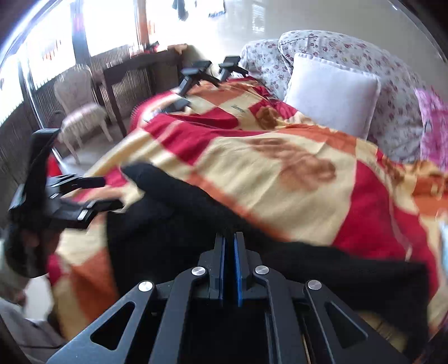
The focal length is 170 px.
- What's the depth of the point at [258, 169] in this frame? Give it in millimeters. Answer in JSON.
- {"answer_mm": 236}
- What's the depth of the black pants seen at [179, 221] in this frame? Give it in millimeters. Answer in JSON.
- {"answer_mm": 200}
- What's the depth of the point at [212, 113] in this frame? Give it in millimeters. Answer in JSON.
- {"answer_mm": 529}
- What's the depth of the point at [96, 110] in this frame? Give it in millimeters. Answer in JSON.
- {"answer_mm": 1107}
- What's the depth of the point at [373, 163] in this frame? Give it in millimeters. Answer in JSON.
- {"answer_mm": 339}
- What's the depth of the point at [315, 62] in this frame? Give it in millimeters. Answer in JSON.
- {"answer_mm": 496}
